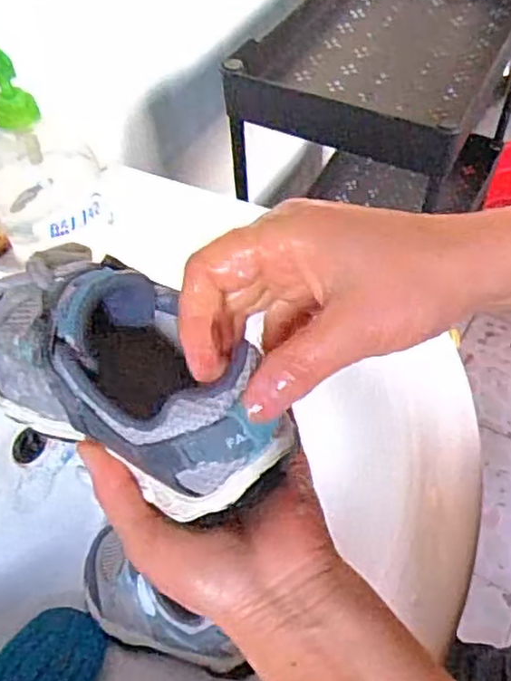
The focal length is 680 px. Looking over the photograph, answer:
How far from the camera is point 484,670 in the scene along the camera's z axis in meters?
0.836

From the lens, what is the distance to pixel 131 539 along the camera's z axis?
0.281 m

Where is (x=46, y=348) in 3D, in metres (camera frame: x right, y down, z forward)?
(-0.079, 0.003, 0.263)

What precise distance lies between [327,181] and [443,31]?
27.0 cm

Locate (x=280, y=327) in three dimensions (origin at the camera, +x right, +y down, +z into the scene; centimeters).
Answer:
(1.1, -0.6, 29.1)

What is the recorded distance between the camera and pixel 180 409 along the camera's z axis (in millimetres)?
248

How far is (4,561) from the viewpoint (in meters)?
0.506

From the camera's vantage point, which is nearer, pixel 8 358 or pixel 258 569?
pixel 258 569

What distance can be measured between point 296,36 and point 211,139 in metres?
0.150

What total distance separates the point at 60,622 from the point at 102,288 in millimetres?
326

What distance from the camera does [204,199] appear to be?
0.604 metres

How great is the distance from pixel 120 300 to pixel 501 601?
106.1 cm

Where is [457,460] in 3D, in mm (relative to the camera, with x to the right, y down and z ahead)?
(118, 70, 388)

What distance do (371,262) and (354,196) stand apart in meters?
0.741

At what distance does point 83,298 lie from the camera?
27.0 centimetres

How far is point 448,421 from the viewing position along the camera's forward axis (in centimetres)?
39.6

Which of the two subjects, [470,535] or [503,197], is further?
[503,197]

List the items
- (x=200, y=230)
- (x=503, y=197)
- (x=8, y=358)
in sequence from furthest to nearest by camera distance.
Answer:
1. (x=503, y=197)
2. (x=200, y=230)
3. (x=8, y=358)

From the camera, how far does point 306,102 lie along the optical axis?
575 mm

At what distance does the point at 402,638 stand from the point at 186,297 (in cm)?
14.9

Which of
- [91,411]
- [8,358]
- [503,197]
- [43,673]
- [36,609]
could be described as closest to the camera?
[91,411]

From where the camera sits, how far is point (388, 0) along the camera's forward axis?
29.28 inches
